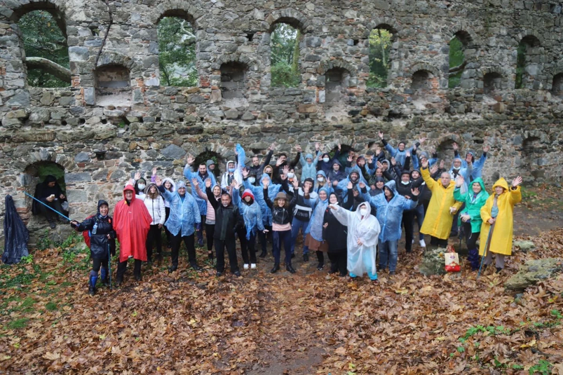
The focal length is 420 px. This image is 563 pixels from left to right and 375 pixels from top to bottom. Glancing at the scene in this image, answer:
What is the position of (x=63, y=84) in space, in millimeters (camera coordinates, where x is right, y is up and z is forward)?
(-8692, 4099, 16703)

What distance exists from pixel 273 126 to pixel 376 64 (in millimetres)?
12162

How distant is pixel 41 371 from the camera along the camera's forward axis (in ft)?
17.7

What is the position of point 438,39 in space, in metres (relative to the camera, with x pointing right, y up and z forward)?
(4.80, 4.51, 12.79)

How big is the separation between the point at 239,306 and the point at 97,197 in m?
5.40

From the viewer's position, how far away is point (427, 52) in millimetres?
12703

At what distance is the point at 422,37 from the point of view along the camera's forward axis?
496 inches

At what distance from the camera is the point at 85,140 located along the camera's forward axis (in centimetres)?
1016

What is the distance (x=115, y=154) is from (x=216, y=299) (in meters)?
5.19

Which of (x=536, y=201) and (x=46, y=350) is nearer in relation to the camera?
(x=46, y=350)

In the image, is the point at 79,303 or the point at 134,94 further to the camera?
the point at 134,94

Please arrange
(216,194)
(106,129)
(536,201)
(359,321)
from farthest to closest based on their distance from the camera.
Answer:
1. (536,201)
2. (106,129)
3. (216,194)
4. (359,321)

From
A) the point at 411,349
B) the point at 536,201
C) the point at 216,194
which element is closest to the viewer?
the point at 411,349

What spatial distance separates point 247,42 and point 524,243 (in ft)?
26.5

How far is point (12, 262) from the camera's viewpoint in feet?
30.0

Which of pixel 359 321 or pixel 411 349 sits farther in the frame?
pixel 359 321

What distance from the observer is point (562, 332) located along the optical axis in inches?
181

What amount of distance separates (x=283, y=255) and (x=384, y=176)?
2.90 m

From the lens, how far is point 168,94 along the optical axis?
10.7m

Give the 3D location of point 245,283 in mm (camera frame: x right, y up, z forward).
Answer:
(-674, -1778, 7777)

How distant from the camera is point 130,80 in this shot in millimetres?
10445

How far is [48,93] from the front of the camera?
32.8ft

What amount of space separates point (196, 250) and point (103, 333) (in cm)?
324
